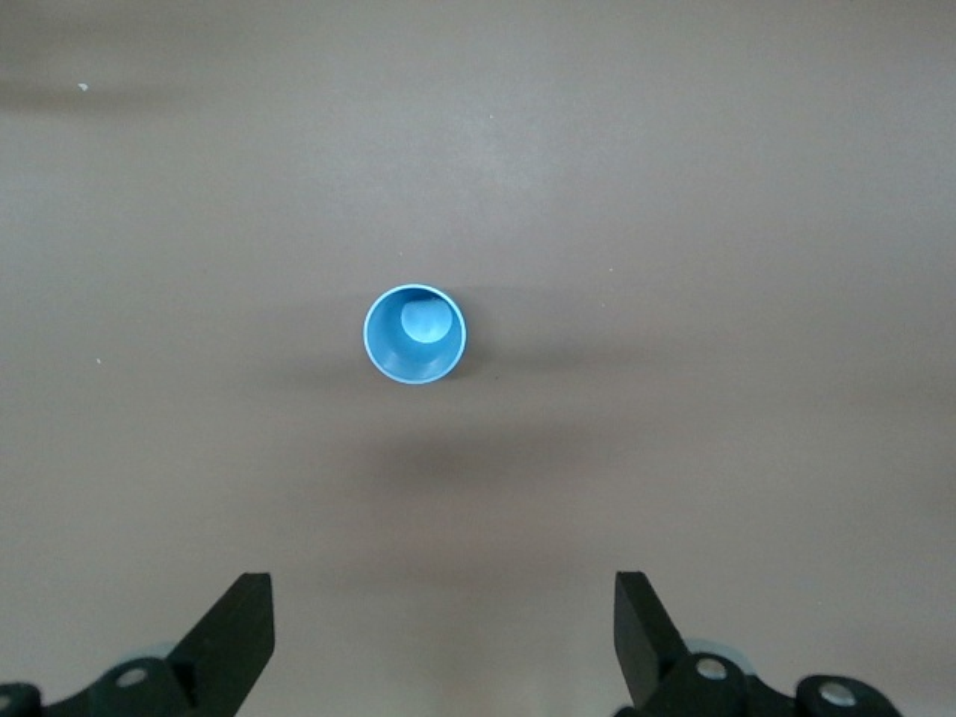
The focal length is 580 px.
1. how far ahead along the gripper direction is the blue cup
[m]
0.390 m.
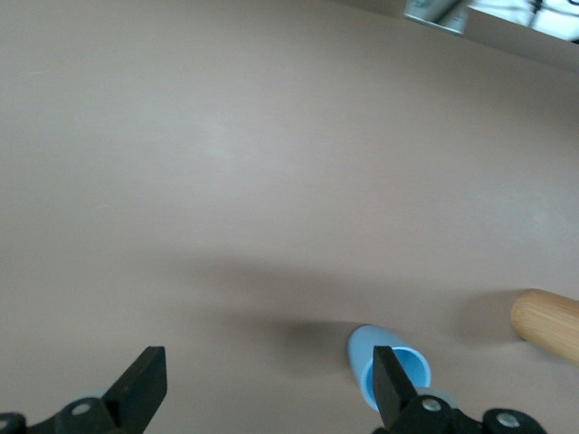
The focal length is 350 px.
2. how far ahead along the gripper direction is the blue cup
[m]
0.288 m.
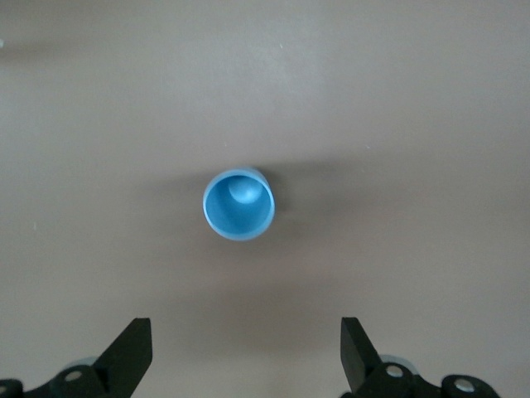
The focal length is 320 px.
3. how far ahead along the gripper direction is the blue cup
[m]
0.296 m.
